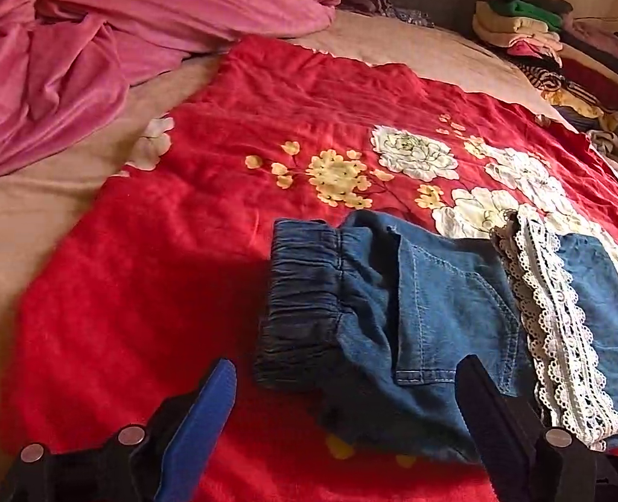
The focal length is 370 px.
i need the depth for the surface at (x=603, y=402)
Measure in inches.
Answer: 7.6 inches
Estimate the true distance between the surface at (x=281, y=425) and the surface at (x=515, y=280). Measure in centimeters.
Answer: 20.9 centimeters
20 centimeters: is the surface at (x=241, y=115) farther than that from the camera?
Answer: yes
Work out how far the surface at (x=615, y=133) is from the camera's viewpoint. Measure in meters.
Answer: 1.396 meters
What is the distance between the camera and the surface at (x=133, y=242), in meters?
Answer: 0.248 meters
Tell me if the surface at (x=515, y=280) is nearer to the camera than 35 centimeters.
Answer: yes
